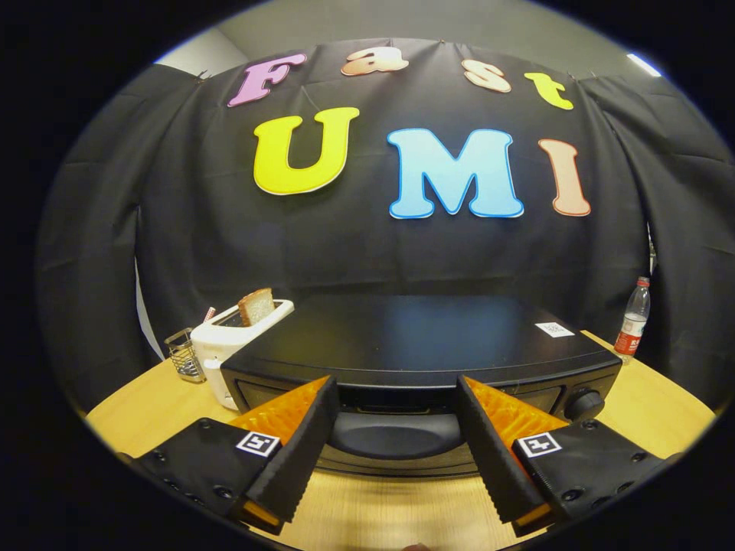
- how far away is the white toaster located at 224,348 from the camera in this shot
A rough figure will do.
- 28cm
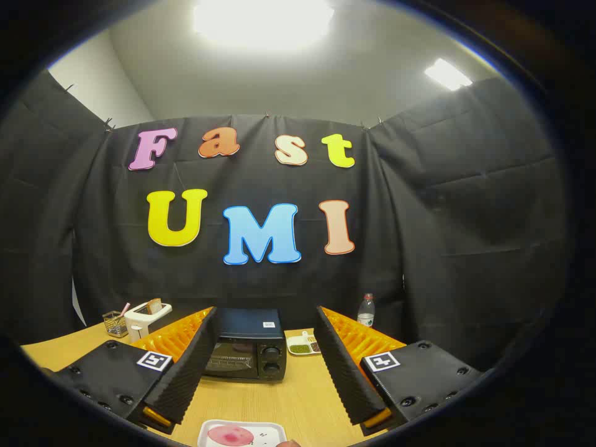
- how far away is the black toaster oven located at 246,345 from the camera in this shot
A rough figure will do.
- 35cm
